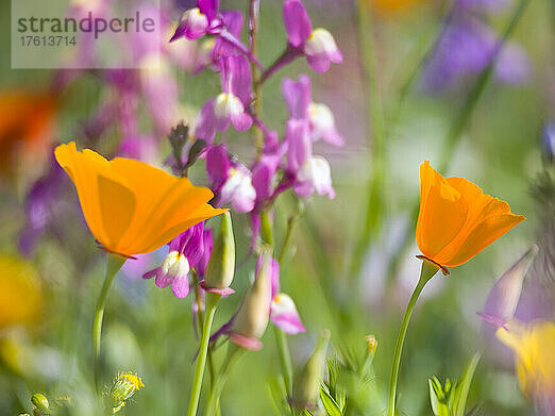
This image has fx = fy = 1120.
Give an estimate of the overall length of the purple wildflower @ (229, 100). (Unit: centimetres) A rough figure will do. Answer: Maybe 3 centimetres.
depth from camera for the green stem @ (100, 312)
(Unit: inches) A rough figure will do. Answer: Its depth is about 12 inches.
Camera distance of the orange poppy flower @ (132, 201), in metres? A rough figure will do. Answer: Looks like 0.30 metres.
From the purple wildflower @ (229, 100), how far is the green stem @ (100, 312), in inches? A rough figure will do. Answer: 3 inches or so.
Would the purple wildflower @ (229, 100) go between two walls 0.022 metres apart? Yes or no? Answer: Yes.
